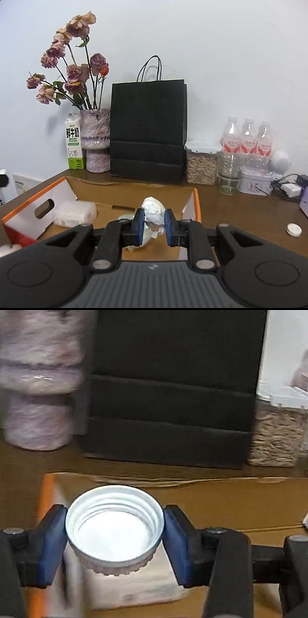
Q: Let me know the depth of the spot at pixel column 132, row 374. [meters] Tell me briefly.
A: It's 0.552m away.
Q: Let me know the depth of the white cap at column 115, row 531. [meters] Tell me briefly.
A: It's 0.134m away.
Q: Let me know the depth of the spot at pixel column 204, row 508. [meters] Tell me briefly.
A: It's 0.418m away.
Q: Let me know the depth of the spot at pixel column 217, row 327. [meters] Tell me briefly.
A: It's 0.534m away.
